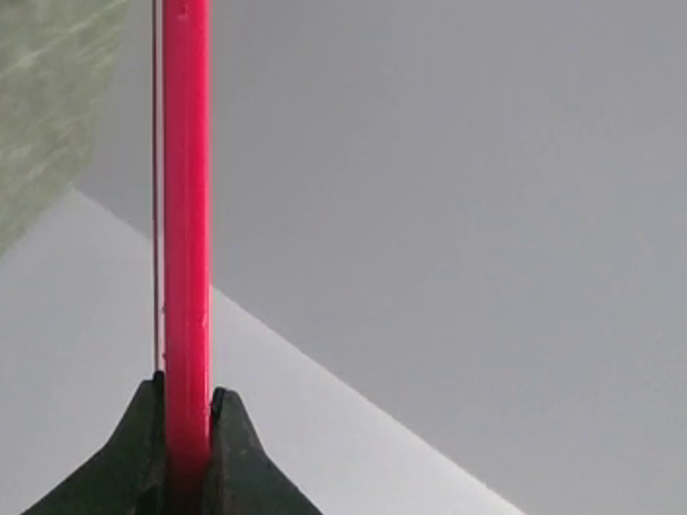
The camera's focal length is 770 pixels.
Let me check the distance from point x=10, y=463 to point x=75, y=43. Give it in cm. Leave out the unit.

49.7

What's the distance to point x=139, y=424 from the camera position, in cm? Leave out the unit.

11.2

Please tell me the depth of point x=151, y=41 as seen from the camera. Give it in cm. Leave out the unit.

77.3

